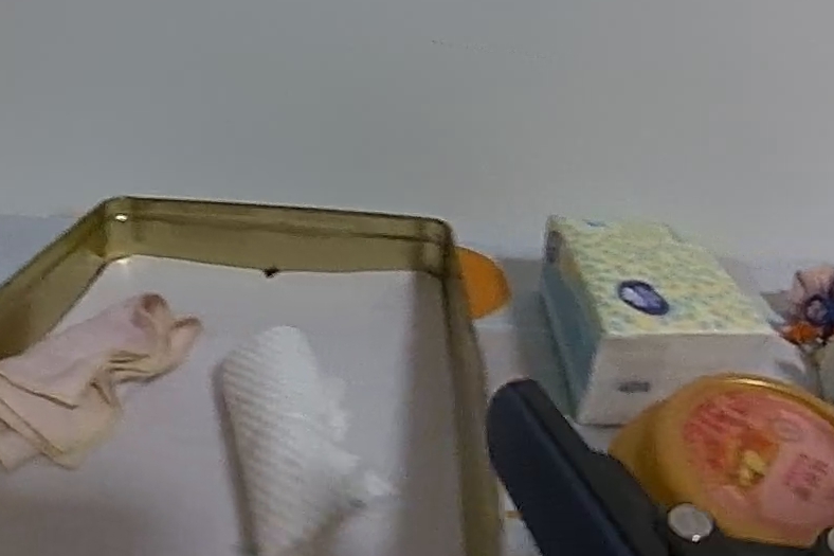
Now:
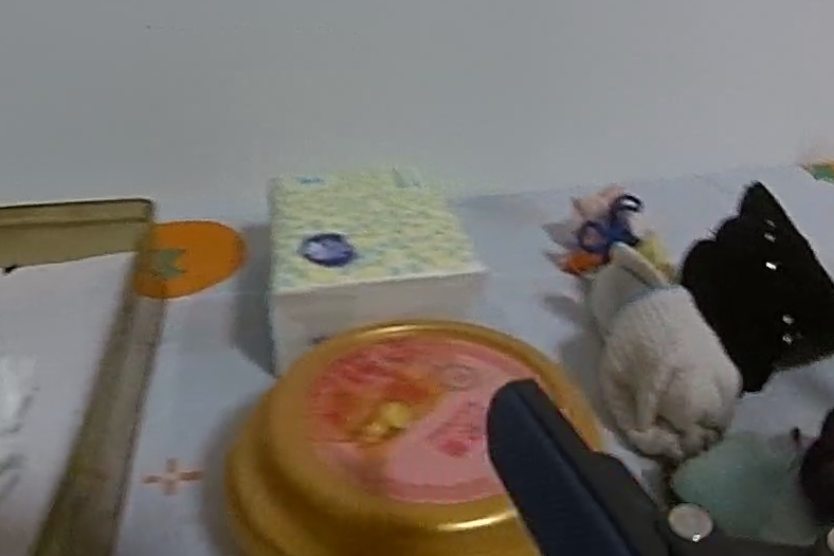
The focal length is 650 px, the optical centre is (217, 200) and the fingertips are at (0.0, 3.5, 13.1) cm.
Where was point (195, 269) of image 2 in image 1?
[473, 297]
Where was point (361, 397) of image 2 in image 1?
[725, 444]
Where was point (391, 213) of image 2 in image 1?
[681, 267]
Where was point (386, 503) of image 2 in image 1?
[782, 541]
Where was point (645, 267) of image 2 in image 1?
out of view
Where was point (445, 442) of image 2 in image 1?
[795, 487]
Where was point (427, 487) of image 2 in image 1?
[795, 527]
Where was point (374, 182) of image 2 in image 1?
[654, 233]
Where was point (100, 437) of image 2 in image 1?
[474, 473]
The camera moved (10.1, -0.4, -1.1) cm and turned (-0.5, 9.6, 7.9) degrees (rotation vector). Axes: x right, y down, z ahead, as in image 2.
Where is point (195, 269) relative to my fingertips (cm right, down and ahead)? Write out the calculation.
In image 1: (473, 297)
Lens distortion: too large to triangulate
Depth by eye ≈ 38.5 cm
Right of the camera = (x − centre x) × depth ÷ focal length = (195 − 217) × 38.5 ÷ 650 = -1.3 cm
Down from the camera = (y − centre y) × depth ÷ focal length = (269 − 200) × 38.5 ÷ 650 = 4.1 cm
Offset = (right, down, depth) − fingertips = (-1.3, 4.1, 38.5) − (0.0, 3.5, 13.1) = (-1.3, 0.6, 25.4) cm
Would the fingertips close on that exact spot? no
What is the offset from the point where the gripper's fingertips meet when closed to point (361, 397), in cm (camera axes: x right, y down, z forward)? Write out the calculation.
In image 1: (725, 444)
Lens distortion: too large to triangulate
Depth by eye ≈ 18.5 cm
Right of the camera ≈ 4.3 cm
Down from the camera ≈ 5.9 cm
Offset = (right, down, depth) − fingertips = (4.3, 5.9, 18.5) − (0.0, 3.5, 13.1) = (4.3, 2.4, 5.4) cm
Would the fingertips close on that exact spot? no
